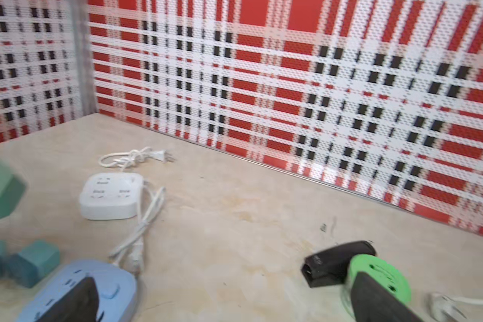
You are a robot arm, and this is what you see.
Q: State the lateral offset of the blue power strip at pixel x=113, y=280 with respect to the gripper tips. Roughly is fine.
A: left 124mm
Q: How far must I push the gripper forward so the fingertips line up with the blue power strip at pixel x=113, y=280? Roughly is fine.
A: 141mm
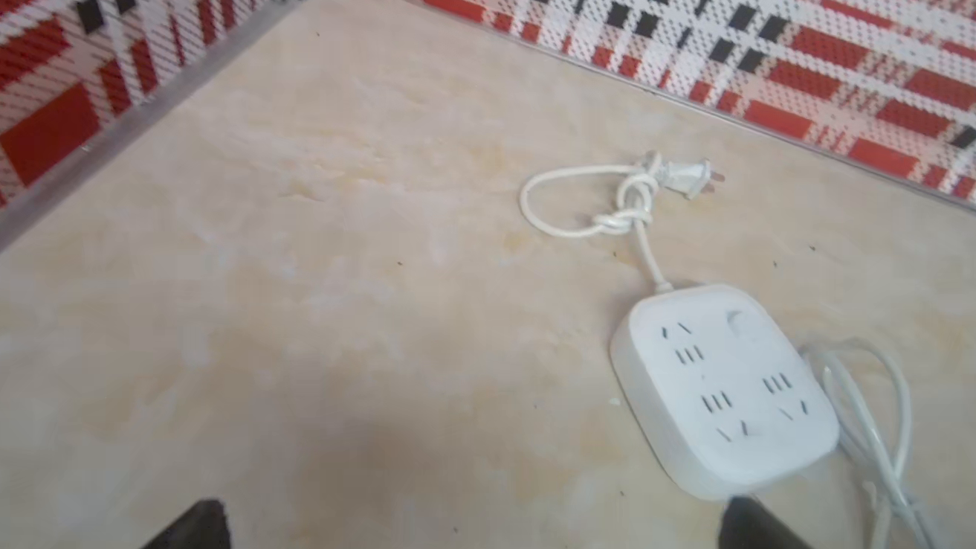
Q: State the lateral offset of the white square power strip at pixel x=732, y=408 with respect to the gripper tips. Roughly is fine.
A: right 132mm
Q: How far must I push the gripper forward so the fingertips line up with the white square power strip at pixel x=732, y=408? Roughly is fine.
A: 128mm
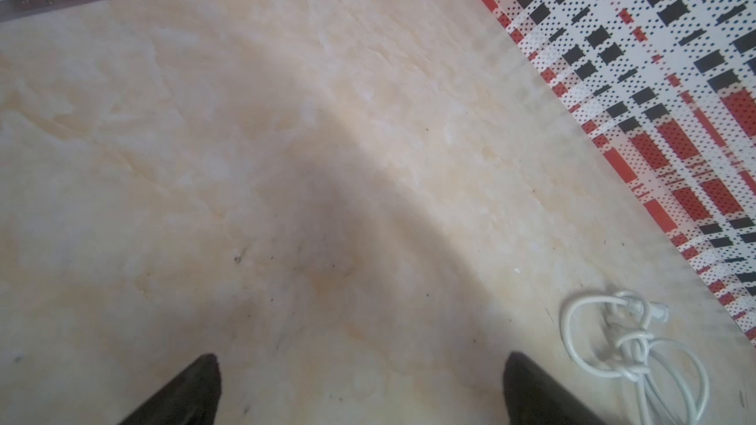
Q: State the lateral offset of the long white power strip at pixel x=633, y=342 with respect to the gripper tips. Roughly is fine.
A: right 257mm
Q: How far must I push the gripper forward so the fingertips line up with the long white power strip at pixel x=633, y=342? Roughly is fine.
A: 125mm
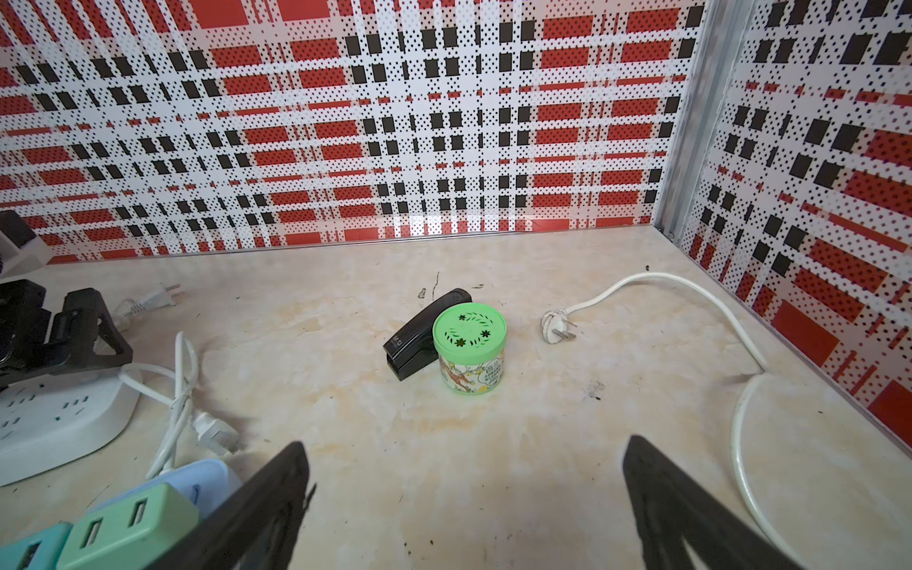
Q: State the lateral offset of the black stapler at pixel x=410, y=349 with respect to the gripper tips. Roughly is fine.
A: left 46mm
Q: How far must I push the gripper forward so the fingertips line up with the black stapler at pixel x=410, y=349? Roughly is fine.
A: 184mm
